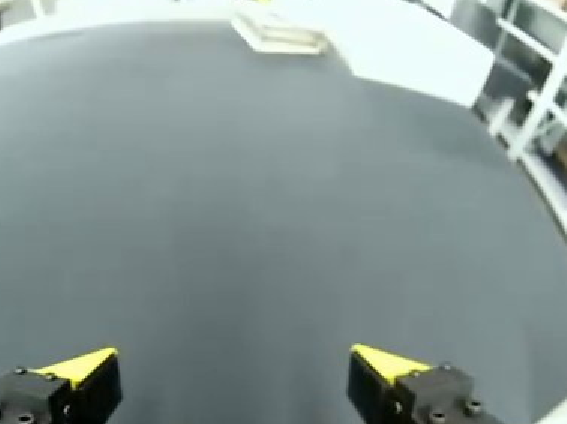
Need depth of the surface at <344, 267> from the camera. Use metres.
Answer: 0.258 m.
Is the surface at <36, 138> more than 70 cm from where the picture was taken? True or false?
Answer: False.
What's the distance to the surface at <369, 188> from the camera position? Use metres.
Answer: 0.333 m.
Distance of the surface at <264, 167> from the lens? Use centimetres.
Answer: 32.0 cm.
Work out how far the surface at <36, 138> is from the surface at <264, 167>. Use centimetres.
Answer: 27.4 cm.
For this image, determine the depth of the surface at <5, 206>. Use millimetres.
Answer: 220 mm.
